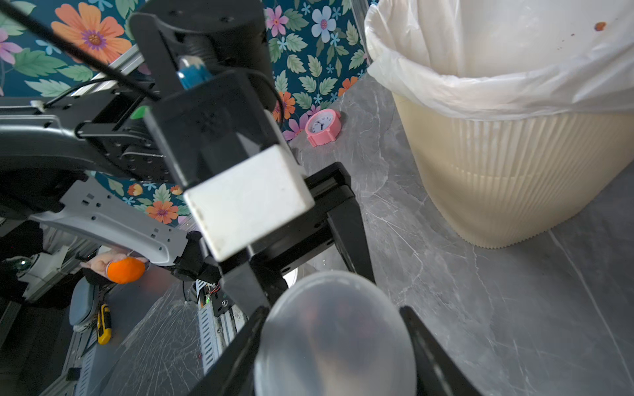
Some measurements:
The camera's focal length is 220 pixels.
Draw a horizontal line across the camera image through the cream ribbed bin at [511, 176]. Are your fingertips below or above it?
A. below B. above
A.
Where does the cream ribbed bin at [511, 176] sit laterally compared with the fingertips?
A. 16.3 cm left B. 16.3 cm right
B.
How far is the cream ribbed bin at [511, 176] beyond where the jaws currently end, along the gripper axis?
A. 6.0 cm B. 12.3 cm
B.
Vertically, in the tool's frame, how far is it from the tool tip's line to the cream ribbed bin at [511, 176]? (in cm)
1.1 cm up
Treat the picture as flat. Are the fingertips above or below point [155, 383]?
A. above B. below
A.
